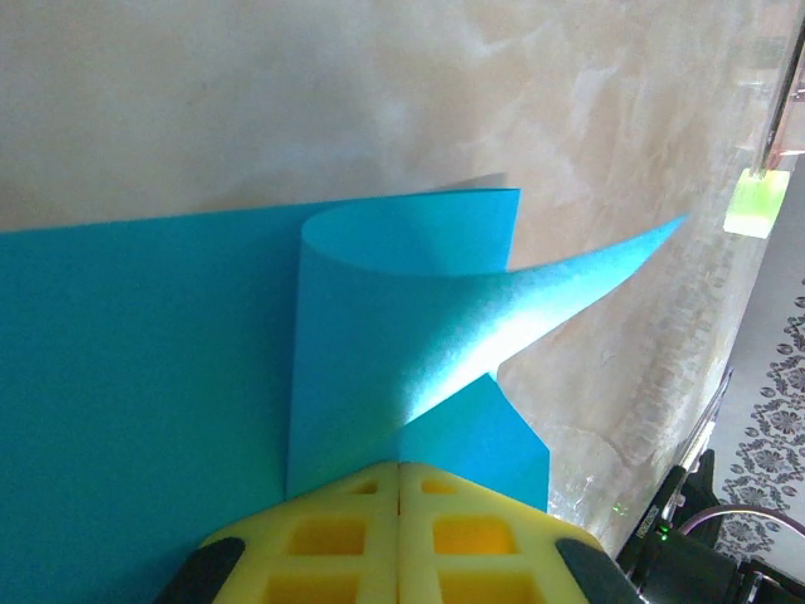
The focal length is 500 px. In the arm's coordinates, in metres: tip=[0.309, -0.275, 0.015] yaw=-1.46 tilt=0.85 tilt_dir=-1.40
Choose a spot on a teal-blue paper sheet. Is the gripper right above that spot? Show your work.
Teal-blue paper sheet: pixel (169, 342)
Going straight down, the gripper lands at: (389, 481)
Gap right in the picture ≈ -0.036 m
Gap up in the picture ≈ 0.044 m
Picture right, in the arm's axes = (cos(yaw), sin(yaw)) = (cos(-1.46), sin(-1.46)) = (0.111, -0.994)
Picture up, in the arm's axes = (-sin(yaw), cos(yaw)) = (0.994, 0.111)
Move = gap right × picture right + gap up × picture up = -0.036 × (0.111, -0.994) + 0.044 × (0.994, 0.111) = (0.040, 0.041) m
Goal = tip + move = (0.309, -0.275) + (0.040, 0.041) = (0.349, -0.234) m
Distance to move = √(0.040² + 0.041²) = 0.057 m
Lined up (within 0.02 m)? 0.057 ≥ 0.02, so no
